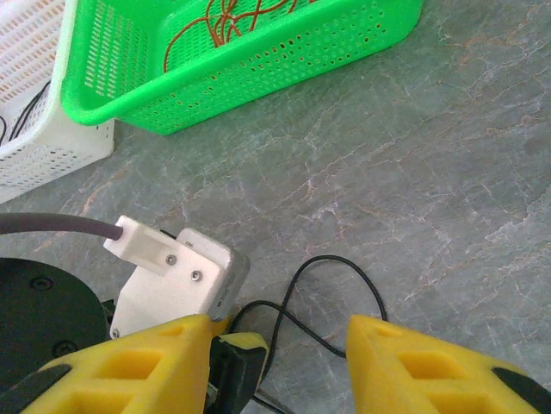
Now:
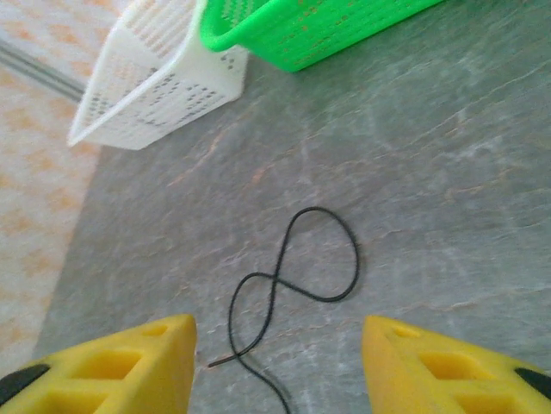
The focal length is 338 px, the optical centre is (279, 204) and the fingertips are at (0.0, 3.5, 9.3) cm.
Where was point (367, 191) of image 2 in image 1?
[245, 249]
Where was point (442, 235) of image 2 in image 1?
[305, 283]
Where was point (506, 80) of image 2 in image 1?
[336, 158]
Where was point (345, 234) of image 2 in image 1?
[232, 289]
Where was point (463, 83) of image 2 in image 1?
[308, 157]
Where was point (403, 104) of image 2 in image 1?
[265, 172]
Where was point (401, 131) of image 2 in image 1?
[267, 196]
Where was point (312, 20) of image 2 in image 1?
[186, 96]
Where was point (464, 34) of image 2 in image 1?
[305, 116]
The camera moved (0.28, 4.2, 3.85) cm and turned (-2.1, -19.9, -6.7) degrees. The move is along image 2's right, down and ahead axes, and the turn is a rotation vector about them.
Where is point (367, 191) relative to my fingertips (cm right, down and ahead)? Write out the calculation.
In image 1: (245, 249)
Lens distortion: small
Corrected for the turn = (245, 249) rotated by (2.1, 19.9, 6.7) degrees = (359, 240)
Shift in y = 240 - 191 = 49 px
Pixels from centre = 240 - 204 = 36 px
Depth = (focal length * move down - pixels from centre * move ahead) / shift = (338 * 4.2 - 36 * 3.85) / 49 = (1419.6 - 138.6) / 49 = 1281 / 49 = 26.1 cm
Right of the camera = (x - centre x) * depth / focal length = (367 - 279) * 26.1 / 338 = 6.8 cm
Down from the camera = (y - centre y) * depth / focal length = (191 - 204) * 26.1 / 338 = -1.0 cm
From the fingertips = (right, down, depth) - fingertips = (6.8, -1.0, 26.1) - (0.0, 3.5, 9.3) = (6.8, -4.5, 16.8) cm
If I closed now, would that point be between the fingertips? no
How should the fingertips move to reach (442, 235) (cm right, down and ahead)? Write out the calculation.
In image 1: (305, 283)
Lens distortion: small
Corrected for the turn = (305, 283) rotated by (2.1, 19.9, 6.7) degrees = (421, 286)
Shift in y = 286 - 235 = 51 px
Pixels from centre = 286 - 204 = 82 px
Depth = (focal length * move down - pixels from centre * move ahead) / shift = (338 * 4.2 - 82 * 3.85) / 51 = (1419.6 - 315.7) / 51 = 1103.9 / 51 = 21.6 cm
Right of the camera = (x - centre x) * depth / focal length = (442 - 279) * 21.6 / 338 = 10.4 cm
Down from the camera = (y - centre y) * depth / focal length = (235 - 204) * 21.6 / 338 = 2.0 cm
From the fingertips = (right, down, depth) - fingertips = (10.4, 2.0, 21.6) - (0.0, 3.5, 9.3) = (10.4, -1.5, 12.3) cm
If I closed now, would that point be between the fingertips? no
